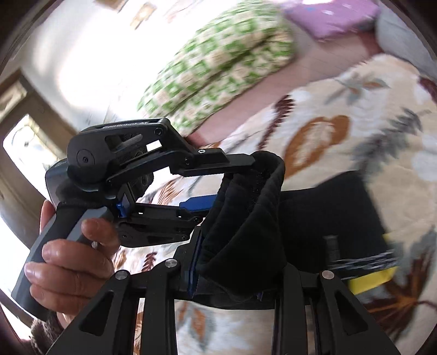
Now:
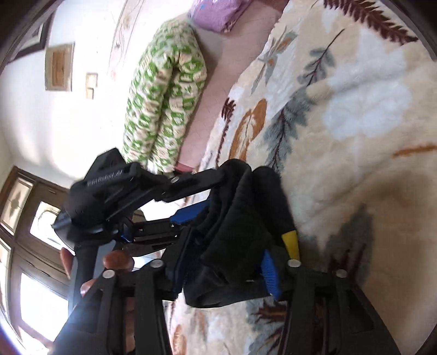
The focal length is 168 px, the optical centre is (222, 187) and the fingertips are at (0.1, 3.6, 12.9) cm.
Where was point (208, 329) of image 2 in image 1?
[215, 334]
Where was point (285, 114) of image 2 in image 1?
[383, 141]
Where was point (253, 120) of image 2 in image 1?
[330, 128]
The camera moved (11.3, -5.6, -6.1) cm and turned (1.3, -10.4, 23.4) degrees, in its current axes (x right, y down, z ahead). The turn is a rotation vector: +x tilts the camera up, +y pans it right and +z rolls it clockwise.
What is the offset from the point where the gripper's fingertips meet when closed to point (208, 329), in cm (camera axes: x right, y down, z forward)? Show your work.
Same point in image 1: (215, 334)
Lens distortion: too large to triangulate
Depth ≈ 19.7 cm
Right of the camera ≈ -2.3 cm
Down from the camera ≈ 22.8 cm
Offset = (right, down, depth) - fingertips = (-2.3, 22.8, 19.7) - (0.1, 3.6, 12.9) = (-2.4, 19.2, 6.8) cm
Is that point where the fingertips would close? no
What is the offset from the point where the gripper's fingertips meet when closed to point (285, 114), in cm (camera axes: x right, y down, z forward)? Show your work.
Same point in image 1: (383, 141)
Lens distortion: too large to triangulate
Depth ≈ 16.9 cm
Right of the camera ≈ 7.2 cm
Down from the camera ≈ -8.4 cm
Offset = (right, down, depth) - fingertips = (7.2, -8.4, 16.9) - (0.1, 3.6, 12.9) = (7.1, -12.0, 4.0) cm
Is that point where the fingertips would close? no
